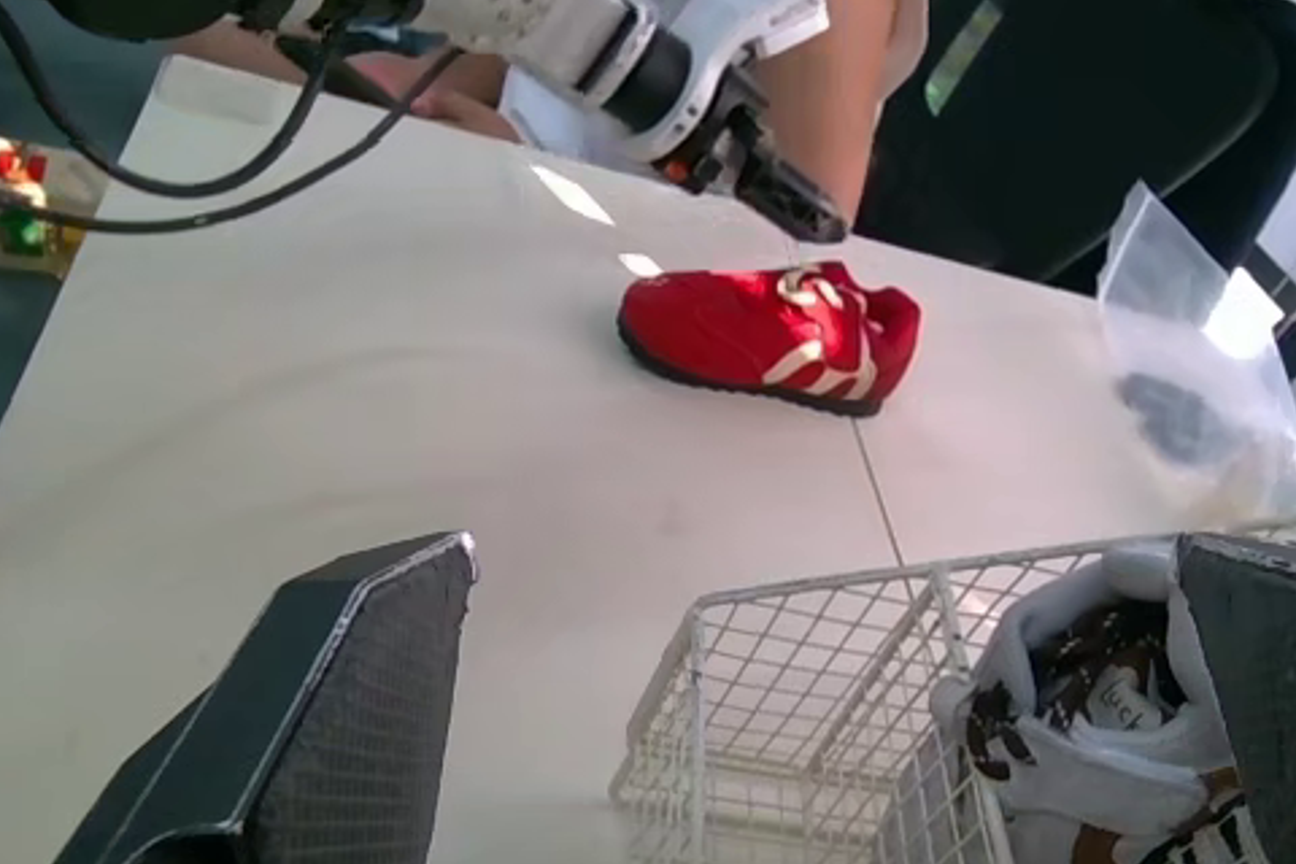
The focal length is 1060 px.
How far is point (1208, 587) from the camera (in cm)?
9.7
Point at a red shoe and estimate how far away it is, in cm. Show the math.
Position in the image: (805, 338)
Edges: (628, 297), (912, 353)
Size in the image = √((912 - 628)² + (353 - 297)²) = 289 px
Actual size ≈ 15.8 cm
Distance from the camera = focal length · actual size / size in the image = 1060 · 15.8 / 289 = 58.0 cm
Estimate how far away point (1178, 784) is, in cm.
22.7
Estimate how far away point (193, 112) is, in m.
0.544
